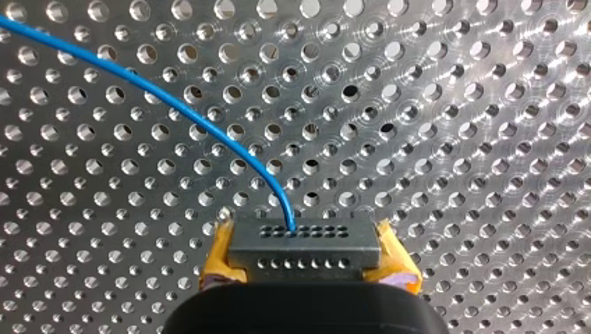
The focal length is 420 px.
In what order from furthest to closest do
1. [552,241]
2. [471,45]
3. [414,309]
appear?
[552,241]
[471,45]
[414,309]

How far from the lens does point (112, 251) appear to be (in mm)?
258

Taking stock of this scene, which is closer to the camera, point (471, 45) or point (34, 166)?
point (471, 45)

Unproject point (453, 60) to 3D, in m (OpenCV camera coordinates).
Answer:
(0.075, -0.057, 0.202)

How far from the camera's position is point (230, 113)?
0.218m

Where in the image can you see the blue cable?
[173,105]

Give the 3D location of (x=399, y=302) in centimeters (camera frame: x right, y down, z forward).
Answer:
(1.9, 2.3, 7.9)

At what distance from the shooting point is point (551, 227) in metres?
0.239

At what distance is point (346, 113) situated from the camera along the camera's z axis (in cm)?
21.5

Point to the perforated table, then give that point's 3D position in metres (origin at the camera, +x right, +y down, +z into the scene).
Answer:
(452, 139), at (0.081, -0.020, 0.219)

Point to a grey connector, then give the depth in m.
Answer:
(304, 241), 0.116 m

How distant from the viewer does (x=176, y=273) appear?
263 millimetres

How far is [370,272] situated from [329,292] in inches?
1.46

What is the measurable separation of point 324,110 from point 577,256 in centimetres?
17.4

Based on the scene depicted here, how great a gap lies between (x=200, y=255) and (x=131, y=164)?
0.067 meters

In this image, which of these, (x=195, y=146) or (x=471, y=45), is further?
(x=195, y=146)

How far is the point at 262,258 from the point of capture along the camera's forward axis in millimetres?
114

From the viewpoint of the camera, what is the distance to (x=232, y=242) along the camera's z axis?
11.7cm

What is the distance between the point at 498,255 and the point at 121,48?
9.26 inches

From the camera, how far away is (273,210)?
24.1 cm
